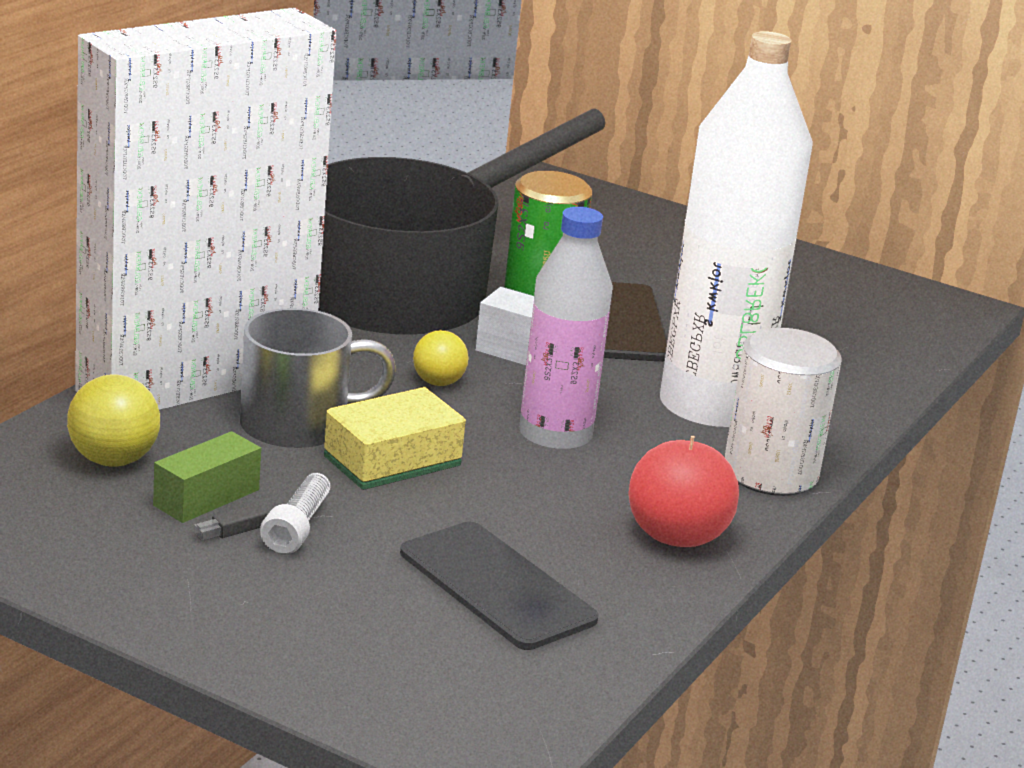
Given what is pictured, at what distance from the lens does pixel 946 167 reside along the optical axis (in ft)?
6.448

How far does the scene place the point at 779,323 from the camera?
168.5 centimetres

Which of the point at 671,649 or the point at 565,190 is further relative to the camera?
the point at 565,190

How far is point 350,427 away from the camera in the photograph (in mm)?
1550

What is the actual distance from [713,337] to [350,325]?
0.322 meters

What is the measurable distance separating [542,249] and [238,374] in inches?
11.61

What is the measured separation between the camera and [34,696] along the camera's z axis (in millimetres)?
2231

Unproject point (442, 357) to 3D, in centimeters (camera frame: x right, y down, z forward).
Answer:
(-5.5, -2.1, 168.5)

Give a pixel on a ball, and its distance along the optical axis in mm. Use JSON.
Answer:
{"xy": [440, 358], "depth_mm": 1685}

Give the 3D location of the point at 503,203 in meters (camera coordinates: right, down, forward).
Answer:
(-0.008, -0.177, 2.075)

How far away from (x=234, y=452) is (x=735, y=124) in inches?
17.74

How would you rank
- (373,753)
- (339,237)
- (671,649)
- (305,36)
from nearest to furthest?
(373,753), (671,649), (305,36), (339,237)

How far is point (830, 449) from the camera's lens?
66.23 inches

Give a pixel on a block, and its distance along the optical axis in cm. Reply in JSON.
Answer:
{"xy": [206, 476], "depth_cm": 148.6}

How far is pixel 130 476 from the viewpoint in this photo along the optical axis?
1535mm

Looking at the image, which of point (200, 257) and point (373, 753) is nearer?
point (373, 753)

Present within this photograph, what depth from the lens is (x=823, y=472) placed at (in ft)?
5.403

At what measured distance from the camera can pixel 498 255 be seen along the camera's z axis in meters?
1.960

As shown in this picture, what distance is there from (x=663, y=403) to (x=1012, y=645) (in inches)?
61.90
